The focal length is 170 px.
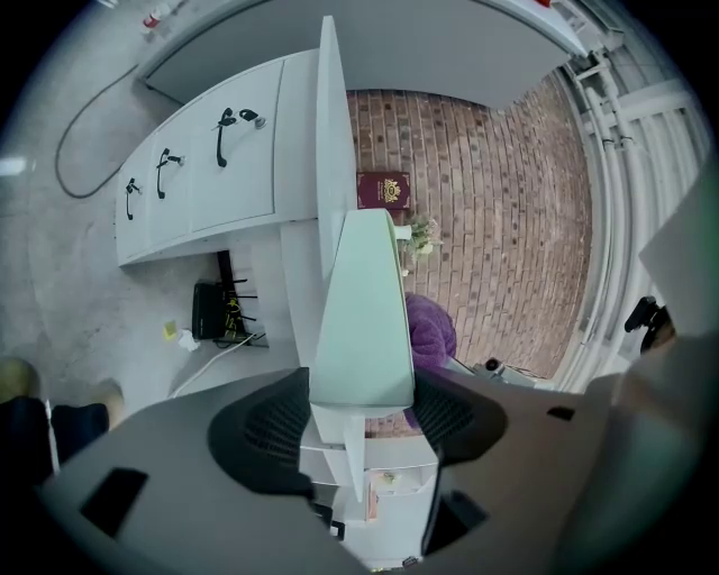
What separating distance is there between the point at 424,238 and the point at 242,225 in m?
0.573

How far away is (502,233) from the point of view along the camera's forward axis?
70.6 cm

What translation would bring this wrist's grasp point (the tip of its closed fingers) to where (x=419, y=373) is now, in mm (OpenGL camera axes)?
(25, 5, 27)

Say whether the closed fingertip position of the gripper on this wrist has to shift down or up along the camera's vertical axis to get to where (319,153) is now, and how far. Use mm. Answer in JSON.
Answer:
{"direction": "up", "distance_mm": 179}

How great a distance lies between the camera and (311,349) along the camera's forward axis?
0.263 m

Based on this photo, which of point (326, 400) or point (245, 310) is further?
point (245, 310)

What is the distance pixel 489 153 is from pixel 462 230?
462mm

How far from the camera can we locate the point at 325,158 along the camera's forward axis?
0.453 feet

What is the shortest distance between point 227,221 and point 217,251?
703mm

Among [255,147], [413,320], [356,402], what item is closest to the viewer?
[356,402]

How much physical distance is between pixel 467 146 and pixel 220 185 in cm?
100.2

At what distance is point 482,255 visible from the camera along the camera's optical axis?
0.742 metres

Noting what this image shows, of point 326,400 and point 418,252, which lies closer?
point 326,400

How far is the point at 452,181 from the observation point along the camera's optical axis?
664mm

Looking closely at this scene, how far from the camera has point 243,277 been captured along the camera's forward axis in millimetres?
742

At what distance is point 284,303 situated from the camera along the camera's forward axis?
68.4cm

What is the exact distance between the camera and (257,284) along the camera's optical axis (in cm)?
66.7

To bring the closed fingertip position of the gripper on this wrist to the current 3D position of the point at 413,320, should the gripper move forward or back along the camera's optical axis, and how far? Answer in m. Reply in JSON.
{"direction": "forward", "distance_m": 0.052}

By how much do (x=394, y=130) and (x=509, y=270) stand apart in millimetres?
921

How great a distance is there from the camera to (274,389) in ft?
0.204

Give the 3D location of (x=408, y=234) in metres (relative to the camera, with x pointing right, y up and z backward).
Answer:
(0.188, 0.192, -0.624)

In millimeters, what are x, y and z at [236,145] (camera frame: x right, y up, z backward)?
(-195, 221, -188)

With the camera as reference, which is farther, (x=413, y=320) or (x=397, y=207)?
(x=397, y=207)

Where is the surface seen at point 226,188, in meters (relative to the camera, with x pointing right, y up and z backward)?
(-0.208, 0.151, -0.205)

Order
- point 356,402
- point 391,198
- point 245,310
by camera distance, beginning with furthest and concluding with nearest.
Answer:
1. point 245,310
2. point 391,198
3. point 356,402

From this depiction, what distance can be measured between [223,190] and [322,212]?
0.207 metres

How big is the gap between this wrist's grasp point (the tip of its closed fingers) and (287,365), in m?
0.714
